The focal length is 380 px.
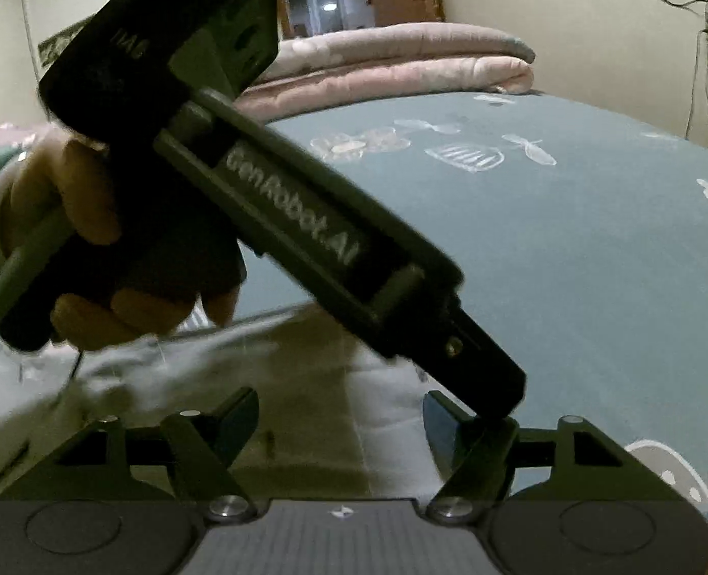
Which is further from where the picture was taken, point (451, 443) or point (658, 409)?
point (658, 409)

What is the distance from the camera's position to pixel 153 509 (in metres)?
0.048

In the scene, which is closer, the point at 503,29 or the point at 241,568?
the point at 241,568

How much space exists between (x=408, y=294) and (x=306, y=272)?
0.069 ft

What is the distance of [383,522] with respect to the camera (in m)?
0.050

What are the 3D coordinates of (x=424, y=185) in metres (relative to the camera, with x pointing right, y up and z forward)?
(0.075, 0.109, 0.390)

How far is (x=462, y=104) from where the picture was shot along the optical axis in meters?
0.732

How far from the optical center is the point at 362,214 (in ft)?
0.239

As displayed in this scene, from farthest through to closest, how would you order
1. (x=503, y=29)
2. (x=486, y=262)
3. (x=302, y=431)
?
(x=503, y=29) → (x=486, y=262) → (x=302, y=431)

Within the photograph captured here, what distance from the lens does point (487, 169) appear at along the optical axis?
0.409 meters

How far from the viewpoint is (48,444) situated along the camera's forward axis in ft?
0.548

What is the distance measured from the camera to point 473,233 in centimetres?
29.9

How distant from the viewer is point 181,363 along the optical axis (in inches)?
8.48

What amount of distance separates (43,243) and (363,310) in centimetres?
13.6

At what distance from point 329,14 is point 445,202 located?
4326 mm

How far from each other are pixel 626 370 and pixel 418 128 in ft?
1.700

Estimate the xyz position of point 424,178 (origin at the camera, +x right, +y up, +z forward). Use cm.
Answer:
(7.8, 12.2, 40.5)

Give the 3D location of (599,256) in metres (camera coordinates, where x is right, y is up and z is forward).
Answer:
(0.196, 0.027, 0.256)

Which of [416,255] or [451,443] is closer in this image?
[416,255]

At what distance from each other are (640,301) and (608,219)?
124 mm

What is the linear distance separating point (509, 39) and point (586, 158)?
0.700 meters

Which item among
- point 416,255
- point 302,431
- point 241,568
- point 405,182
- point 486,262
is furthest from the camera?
point 405,182

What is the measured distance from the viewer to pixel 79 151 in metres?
0.104
